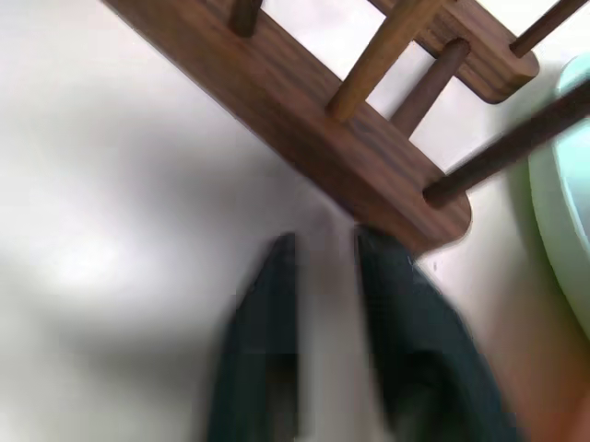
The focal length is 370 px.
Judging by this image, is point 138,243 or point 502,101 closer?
point 138,243

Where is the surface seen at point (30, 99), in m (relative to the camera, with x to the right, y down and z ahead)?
(-0.071, -0.033, 0.099)

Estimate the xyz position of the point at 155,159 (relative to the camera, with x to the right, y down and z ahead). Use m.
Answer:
(-0.039, -0.018, 0.106)

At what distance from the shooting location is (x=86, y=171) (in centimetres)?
9.8

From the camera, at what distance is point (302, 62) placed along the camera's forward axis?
0.110 m

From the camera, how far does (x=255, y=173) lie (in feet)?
0.379

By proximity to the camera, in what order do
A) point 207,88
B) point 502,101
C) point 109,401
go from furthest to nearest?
point 502,101, point 207,88, point 109,401

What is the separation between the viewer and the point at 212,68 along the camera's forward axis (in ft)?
0.362

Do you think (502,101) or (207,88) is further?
(502,101)

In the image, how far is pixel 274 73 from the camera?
0.344 ft

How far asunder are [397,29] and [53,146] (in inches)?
3.58

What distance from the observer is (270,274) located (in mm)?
76

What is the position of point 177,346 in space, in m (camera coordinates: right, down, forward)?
(-0.028, 0.031, 0.090)

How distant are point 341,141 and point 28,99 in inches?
3.43

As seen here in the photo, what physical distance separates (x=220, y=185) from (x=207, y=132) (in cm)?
1.9

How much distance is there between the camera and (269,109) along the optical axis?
107 millimetres

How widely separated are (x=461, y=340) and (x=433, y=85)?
0.108m

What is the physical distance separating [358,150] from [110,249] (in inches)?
2.79

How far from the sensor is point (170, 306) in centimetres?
9.3

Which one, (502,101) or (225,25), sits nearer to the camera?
(225,25)

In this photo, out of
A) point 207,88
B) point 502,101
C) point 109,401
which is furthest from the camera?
point 502,101

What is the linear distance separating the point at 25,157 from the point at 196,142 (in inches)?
1.77

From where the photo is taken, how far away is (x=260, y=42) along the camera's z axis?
0.107m
